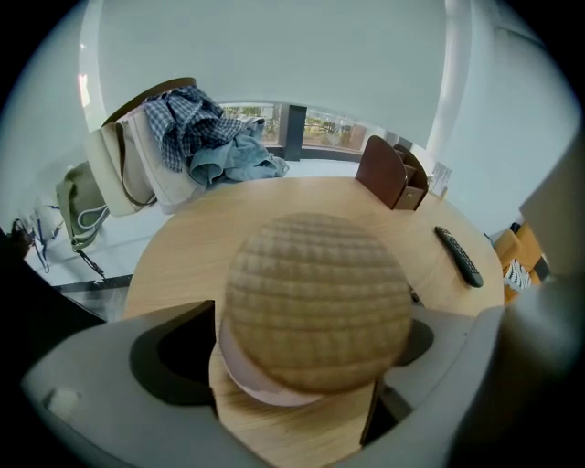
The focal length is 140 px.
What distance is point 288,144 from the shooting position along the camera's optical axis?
541 mm

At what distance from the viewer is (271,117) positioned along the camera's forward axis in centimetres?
48.6

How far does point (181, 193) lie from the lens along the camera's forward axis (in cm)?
24.7

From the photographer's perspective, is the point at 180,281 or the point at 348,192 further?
the point at 348,192

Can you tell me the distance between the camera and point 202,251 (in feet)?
0.481

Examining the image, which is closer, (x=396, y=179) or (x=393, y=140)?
(x=396, y=179)

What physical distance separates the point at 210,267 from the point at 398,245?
10.37 inches

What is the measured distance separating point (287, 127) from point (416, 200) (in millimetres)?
528

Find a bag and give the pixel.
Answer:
(80, 203)

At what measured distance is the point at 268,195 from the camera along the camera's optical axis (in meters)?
0.241

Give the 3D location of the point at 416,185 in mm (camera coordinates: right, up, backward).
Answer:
(298, 116, -258)

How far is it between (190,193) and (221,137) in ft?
0.509

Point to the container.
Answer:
(314,310)

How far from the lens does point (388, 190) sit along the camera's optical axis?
256 millimetres

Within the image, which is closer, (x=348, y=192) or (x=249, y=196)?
(x=249, y=196)

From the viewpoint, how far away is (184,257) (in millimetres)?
138

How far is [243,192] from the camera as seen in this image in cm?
23.9

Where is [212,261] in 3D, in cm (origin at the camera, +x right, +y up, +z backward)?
(-9.0, -3.3, -14.0)

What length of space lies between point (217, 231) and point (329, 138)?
0.857 metres
